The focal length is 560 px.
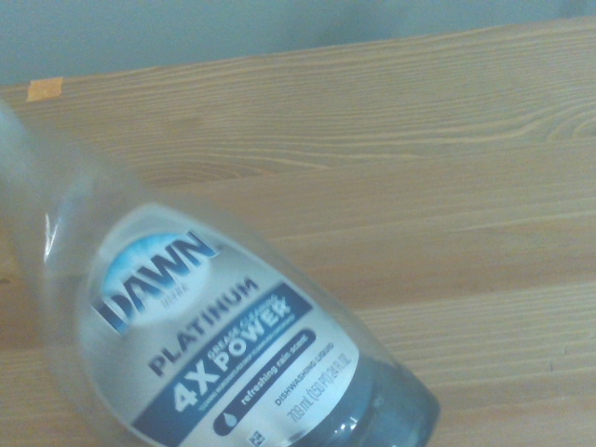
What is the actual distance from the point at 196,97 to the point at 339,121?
0.09 metres

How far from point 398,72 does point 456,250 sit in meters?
0.12

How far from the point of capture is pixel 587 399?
0.25 metres

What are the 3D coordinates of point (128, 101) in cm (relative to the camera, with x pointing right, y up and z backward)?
(-10.0, 7.7, -34.1)

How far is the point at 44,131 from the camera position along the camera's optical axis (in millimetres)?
334

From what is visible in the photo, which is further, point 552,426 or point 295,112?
point 295,112

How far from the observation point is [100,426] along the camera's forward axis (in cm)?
25.7

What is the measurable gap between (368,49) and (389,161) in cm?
8.1

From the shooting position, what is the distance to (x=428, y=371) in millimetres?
262

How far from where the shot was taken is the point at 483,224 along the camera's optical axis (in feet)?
0.96

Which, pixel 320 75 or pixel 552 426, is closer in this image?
pixel 552 426

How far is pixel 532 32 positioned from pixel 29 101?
30.9 centimetres

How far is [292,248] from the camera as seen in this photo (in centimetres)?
29.3

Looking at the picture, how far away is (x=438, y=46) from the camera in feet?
1.13

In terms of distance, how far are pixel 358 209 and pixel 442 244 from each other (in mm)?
47

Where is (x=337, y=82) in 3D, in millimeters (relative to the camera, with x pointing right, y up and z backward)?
(25, 89, -338)

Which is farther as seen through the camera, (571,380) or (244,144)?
(244,144)

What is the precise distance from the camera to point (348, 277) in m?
0.28

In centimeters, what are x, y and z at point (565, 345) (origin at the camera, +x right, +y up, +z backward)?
(12.5, -5.3, -26.4)

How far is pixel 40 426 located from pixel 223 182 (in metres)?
0.15

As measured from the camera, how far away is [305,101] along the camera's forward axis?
13.12 inches
